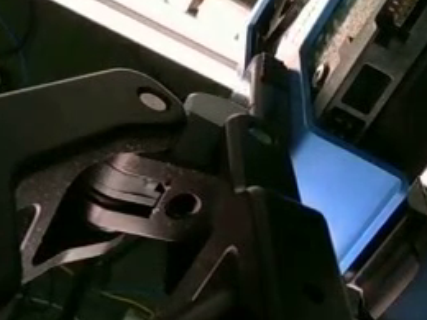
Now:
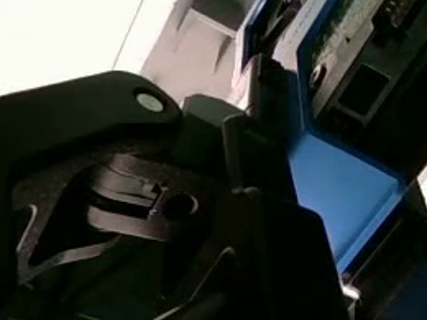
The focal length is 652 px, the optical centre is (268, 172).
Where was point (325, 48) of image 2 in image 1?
moved
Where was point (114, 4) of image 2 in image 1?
out of view
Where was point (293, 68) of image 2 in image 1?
moved
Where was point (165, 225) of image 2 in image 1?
on the gripper
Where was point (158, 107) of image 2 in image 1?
on the gripper
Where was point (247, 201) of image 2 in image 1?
on the gripper
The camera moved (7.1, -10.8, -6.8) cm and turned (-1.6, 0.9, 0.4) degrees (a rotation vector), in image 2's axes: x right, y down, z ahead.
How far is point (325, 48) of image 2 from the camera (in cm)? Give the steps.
In image 1: it moved, so can't triangulate
Depth ≈ 15.1 cm
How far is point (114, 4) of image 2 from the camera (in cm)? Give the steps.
In image 1: out of view, so can't triangulate
Depth ≈ 46.3 cm
